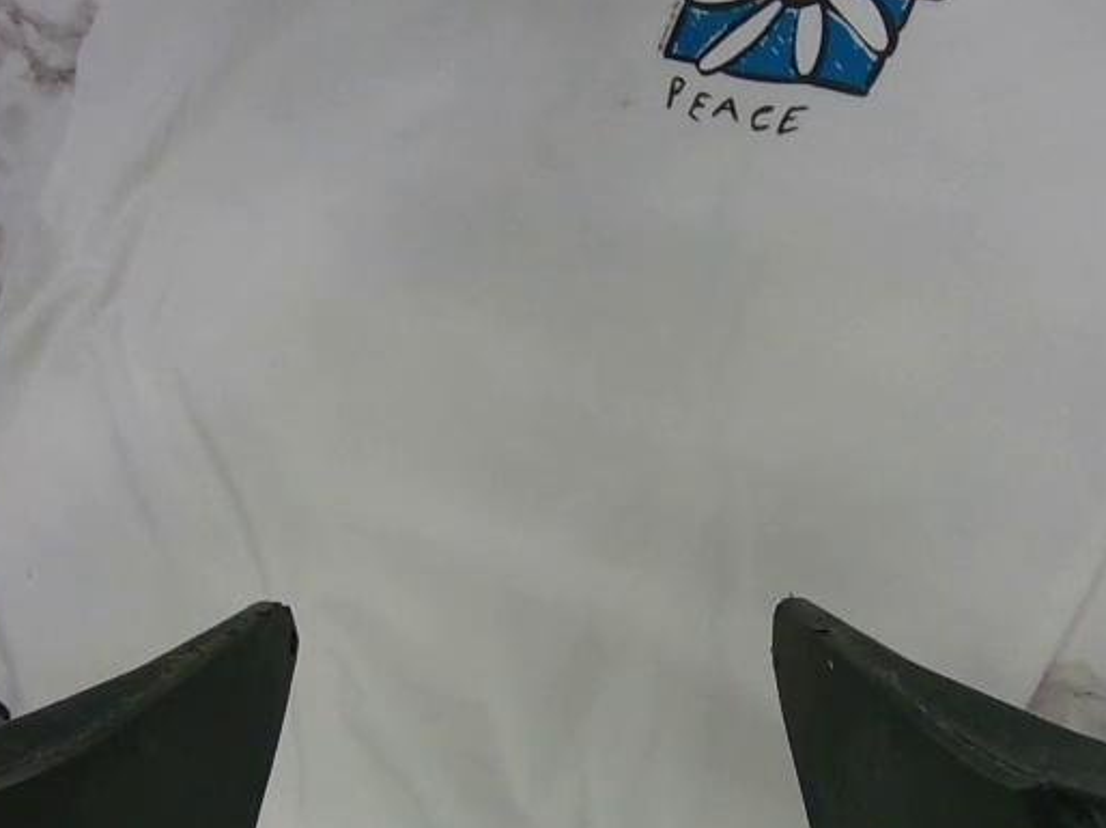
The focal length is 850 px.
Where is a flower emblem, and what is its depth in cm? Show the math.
Position in the image: (823, 37)
Edges: (668, 41), (896, 41)
Apparent span = 896 - 668 = 228 px
Physical span ≈ 7.4 cm
Depth = focal length * physical span / apparent span = 850 * 7.4 / 228 = 27.6 cm
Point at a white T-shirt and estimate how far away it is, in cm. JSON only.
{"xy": [530, 334], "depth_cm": 30.4}
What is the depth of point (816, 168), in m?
0.262
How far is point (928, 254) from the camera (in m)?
0.246
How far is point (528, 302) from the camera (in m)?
0.305
